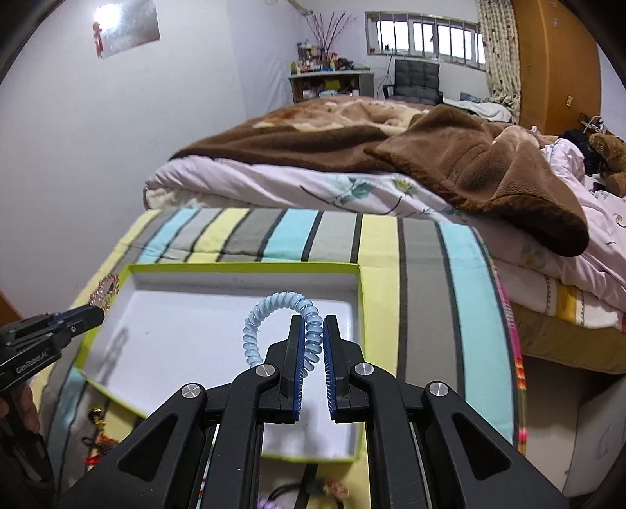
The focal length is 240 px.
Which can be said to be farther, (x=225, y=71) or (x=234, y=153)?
(x=225, y=71)

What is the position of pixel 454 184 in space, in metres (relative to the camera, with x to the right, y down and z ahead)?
(0.287, -0.157, 0.404)

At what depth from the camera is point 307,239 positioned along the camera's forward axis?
10.83 inches

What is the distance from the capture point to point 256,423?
0.179 feet

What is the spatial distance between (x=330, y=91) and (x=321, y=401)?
2.498 metres

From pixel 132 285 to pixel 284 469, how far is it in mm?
269

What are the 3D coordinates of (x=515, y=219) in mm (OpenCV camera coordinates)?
(357, -77, 304)

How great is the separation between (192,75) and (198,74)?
5.6cm

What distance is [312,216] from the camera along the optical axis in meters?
0.307

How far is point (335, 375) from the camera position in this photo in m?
0.074

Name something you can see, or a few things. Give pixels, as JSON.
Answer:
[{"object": "light blue spiral hair tie", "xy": [270, 316]}, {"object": "clip", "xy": [104, 290]}]

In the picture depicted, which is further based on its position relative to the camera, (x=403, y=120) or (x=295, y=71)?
(x=295, y=71)

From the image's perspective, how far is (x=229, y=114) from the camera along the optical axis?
1449 millimetres

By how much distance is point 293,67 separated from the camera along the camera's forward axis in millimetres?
1779

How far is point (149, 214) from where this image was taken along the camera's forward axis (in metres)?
0.384

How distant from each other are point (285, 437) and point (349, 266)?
0.472ft

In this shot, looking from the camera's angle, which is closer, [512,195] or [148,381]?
[148,381]

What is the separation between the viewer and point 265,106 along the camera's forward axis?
68.11 inches
